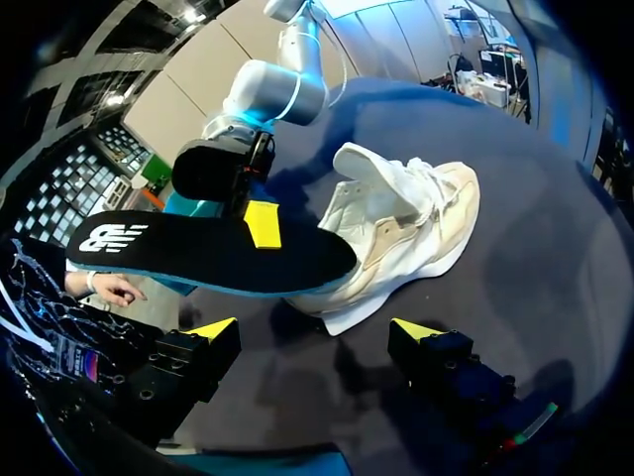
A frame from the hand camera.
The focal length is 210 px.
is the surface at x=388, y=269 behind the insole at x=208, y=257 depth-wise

yes

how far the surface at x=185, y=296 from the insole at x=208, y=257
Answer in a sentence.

The 3D distance between the surface at x=185, y=296 and the insole at x=208, y=257 comes to 465 millimeters.

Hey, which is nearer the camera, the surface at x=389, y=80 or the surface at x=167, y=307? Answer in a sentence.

In the comparison between the surface at x=389, y=80 and the surface at x=167, y=307, the closer to the camera is the surface at x=389, y=80.

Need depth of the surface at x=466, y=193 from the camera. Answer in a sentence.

The estimated depth of the surface at x=466, y=193 from the camera is 186 millimeters.

